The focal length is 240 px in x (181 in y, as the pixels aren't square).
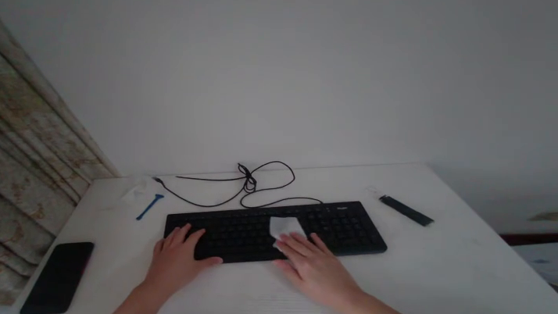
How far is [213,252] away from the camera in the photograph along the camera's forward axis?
0.41 metres

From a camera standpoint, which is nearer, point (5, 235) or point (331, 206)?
point (5, 235)

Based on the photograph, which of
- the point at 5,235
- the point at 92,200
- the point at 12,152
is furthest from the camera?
the point at 92,200

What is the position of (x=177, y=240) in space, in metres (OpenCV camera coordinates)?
(-0.180, 0.198, 0.388)

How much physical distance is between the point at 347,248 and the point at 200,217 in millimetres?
293

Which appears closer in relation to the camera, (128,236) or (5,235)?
(5,235)

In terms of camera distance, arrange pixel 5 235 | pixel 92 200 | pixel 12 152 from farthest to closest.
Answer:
pixel 92 200 > pixel 12 152 > pixel 5 235

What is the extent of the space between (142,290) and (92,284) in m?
0.17

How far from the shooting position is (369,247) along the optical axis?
455mm

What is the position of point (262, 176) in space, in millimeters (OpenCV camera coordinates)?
(-43, 66, 602)

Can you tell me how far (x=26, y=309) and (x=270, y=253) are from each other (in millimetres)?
431

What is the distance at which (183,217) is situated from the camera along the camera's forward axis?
469 mm

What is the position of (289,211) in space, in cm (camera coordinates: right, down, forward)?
(2.1, 15.3, 51.0)

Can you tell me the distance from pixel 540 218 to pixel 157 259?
1.27 meters

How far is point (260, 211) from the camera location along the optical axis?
50.0cm

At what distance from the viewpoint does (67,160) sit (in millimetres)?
476

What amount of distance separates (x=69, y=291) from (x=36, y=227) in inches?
7.02

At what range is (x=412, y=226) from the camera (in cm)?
51.0

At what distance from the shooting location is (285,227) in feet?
1.51

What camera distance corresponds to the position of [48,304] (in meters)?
0.30

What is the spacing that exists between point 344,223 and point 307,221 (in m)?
0.07

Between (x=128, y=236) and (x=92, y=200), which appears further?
(x=92, y=200)

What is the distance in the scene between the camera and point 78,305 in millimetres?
314
